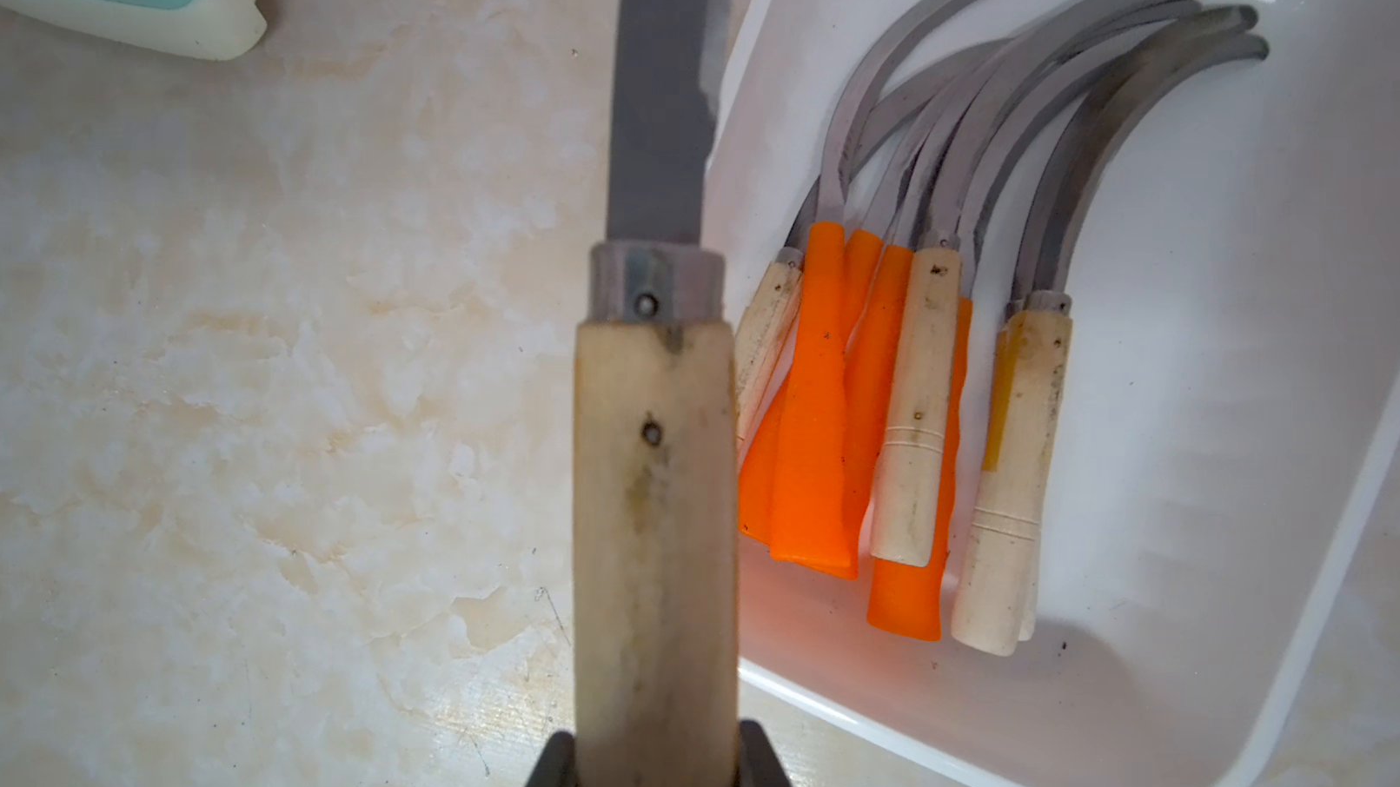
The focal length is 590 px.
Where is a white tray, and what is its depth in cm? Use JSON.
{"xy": [1290, 201], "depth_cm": 25.2}
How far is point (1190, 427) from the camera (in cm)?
25.8
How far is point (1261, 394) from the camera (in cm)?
23.8
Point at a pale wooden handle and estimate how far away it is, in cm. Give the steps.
Location: (653, 374)
Opposite edges: (574, 646), (736, 645)
Size in the image = sqrt((736 - 574)**2 + (646 - 645)**2) = 162 px
True size ~ 2.1 cm
Distance from the camera = focal length * true size / size in the image = 590 * 2.1 / 162 = 7.6 cm
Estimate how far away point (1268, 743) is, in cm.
19.4
